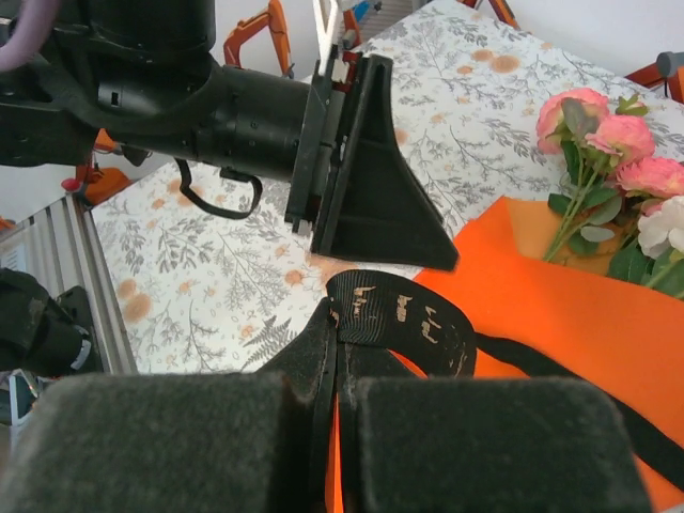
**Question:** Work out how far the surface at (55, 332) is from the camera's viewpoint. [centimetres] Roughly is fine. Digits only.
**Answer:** 46

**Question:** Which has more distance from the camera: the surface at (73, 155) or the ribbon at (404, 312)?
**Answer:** surface at (73, 155)

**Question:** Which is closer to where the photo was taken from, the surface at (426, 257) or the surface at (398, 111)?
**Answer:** surface at (426, 257)

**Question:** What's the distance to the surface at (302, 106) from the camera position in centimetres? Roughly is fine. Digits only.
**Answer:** 21

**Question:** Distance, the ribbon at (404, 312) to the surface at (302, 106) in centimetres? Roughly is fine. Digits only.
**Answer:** 14

